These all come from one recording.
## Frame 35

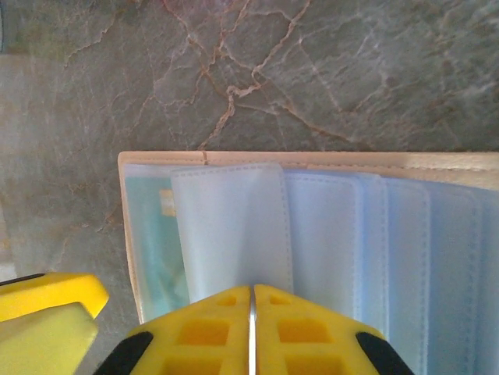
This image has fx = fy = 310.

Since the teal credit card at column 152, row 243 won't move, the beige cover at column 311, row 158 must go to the left in the image to meet it.
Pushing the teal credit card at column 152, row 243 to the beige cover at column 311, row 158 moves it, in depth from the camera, closer
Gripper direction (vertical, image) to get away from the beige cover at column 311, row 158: down.
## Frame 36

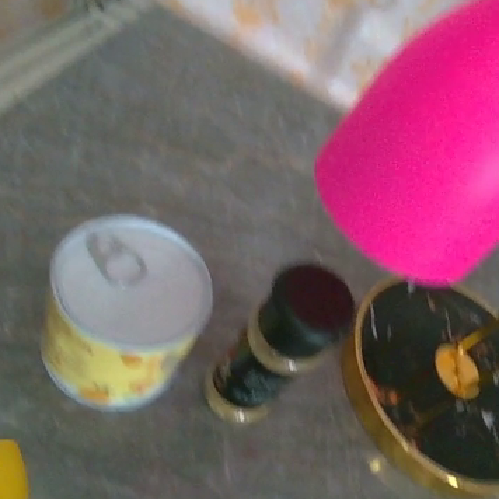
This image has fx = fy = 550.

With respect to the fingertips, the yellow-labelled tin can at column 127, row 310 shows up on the left side of the frame.
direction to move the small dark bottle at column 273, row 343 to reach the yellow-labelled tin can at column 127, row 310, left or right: left
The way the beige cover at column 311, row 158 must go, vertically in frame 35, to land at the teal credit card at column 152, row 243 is down.
